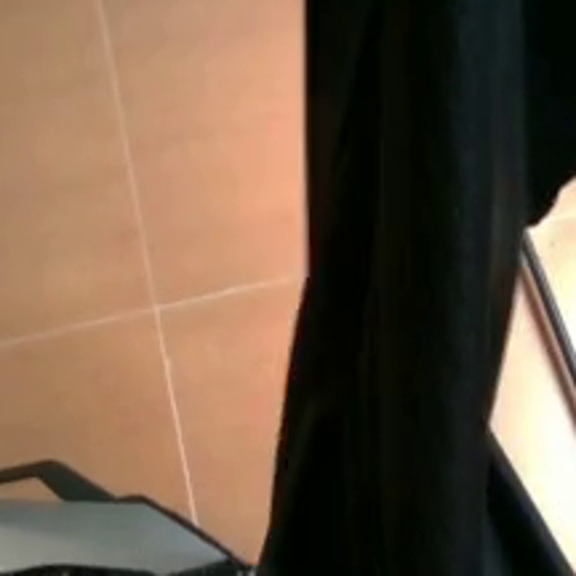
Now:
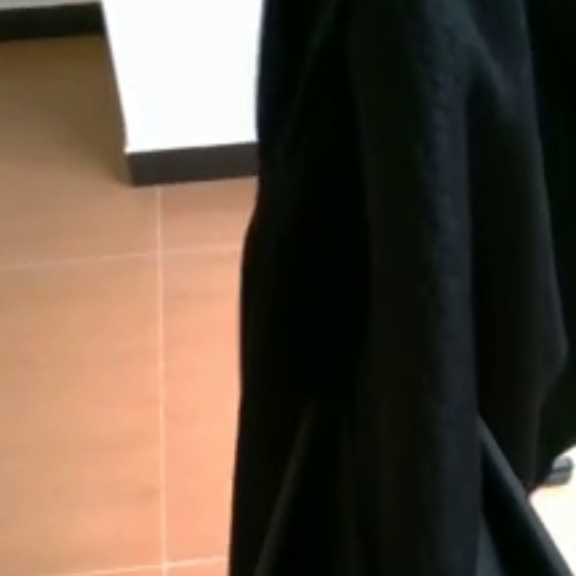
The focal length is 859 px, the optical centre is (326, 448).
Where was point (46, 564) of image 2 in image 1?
[35, 321]
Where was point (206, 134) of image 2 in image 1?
out of view
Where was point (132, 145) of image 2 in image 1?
out of view
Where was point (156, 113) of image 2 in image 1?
out of view
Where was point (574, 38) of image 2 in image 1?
out of view
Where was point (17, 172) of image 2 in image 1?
out of view
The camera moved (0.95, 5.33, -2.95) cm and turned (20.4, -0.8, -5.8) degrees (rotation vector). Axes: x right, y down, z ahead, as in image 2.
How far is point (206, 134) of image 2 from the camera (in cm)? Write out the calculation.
Match in image 1: out of view, so can't triangulate
Depth: about 205.4 cm
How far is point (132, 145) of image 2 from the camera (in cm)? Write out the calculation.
Match in image 1: out of view, so can't triangulate
Depth: about 203.8 cm
